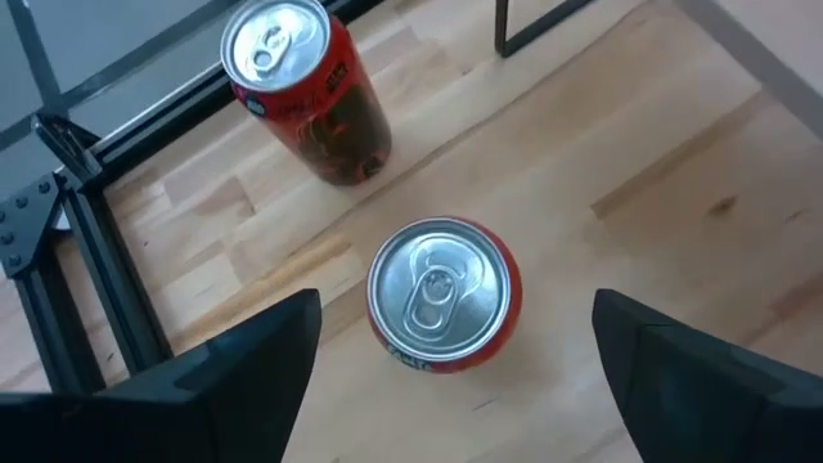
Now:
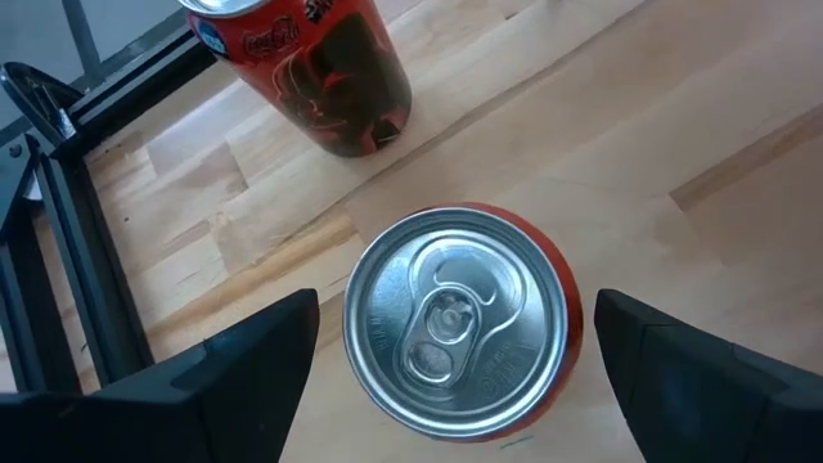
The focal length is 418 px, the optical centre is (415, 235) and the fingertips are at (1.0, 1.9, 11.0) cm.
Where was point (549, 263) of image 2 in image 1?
[500, 253]
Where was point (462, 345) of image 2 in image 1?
[446, 304]
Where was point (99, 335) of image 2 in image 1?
[132, 344]
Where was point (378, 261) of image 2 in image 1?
[389, 255]
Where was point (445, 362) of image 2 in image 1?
[436, 315]
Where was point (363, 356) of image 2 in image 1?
[382, 316]
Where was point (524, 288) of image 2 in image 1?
[483, 268]
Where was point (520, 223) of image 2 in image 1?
[482, 228]
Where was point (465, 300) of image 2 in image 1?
[447, 275]
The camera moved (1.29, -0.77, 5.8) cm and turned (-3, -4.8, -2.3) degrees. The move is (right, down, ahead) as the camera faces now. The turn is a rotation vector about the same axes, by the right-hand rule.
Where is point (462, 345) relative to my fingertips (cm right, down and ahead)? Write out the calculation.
In image 1: (446, 304)
Lens distortion: small
Without the rotation = (446, 304) rotated by (3, 4.8, 2.3) degrees = (479, 284)
Shift in y = 284 - 345 = -61 px
Pixels from centre = 284 - 235 = 49 px
Depth = (focal length * move down - pixels from centre * move ahead) / shift = (418 * (-0.77) - 49 * 5.8) / (-61) = (-321.86 - 284.2) / (-61) = -606.06 / (-61) = 9.9 cm
Right of the camera = (x - centre x) * depth / focal length = (462 - 415) * 9.9 / 418 = 1.1 cm
Down from the camera = (y - centre y) * depth / focal length = (345 - 235) * 9.9 / 418 = 2.6 cm
Offset = (right, down, depth) - fingertips = (1.1, 2.6, 9.9) - (1.0, 1.9, 11.0) = (0.1, 0.7, -1.1) cm
Between the fingers? yes
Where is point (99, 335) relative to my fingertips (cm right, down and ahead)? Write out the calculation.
In image 1: (132, 344)
Lens distortion: small
Without the rotation = (132, 344) rotated by (3, 4.8, 2.3) degrees = (180, 306)
Shift in x = 180 - 99 = 81 px
Pixels from centre = 180 - 415 = -235 px
Depth = (focal length * move right - pixels from centre * move ahead) / shift = (418 * 1.29 - (-235) * 5.8) / 81 = (539.22 - (-1363)) / 81 = 1902.22 / 81 = 23.5 cm
Right of the camera ~ -18.0 cm
Down from the camera ~ 5.7 cm
Offset = (right, down, depth) - fingertips = (-18.0, 5.7, 23.5) - (1.0, 1.9, 11.0) = (-19.0, 3.8, 12.5) cm
Between the fingers? no
